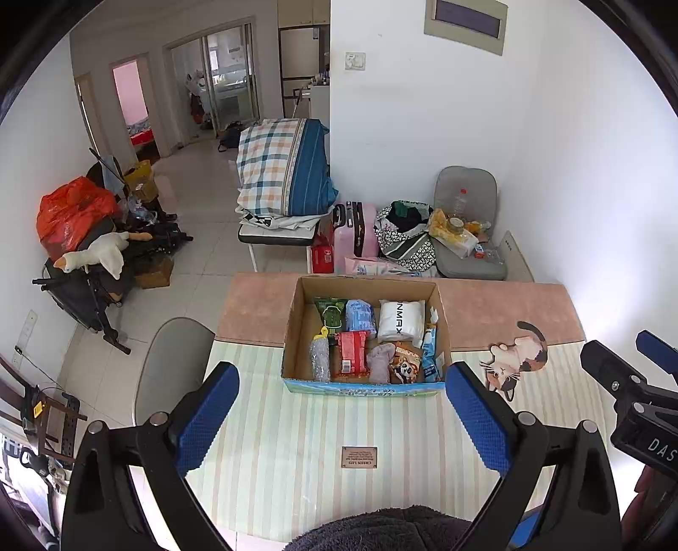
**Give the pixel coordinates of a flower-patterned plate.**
not found

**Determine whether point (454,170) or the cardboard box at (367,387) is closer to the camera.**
the cardboard box at (367,387)

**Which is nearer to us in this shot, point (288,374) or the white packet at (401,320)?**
point (288,374)

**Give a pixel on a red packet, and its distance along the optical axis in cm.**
(351,354), 55 centimetres

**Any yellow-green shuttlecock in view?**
no

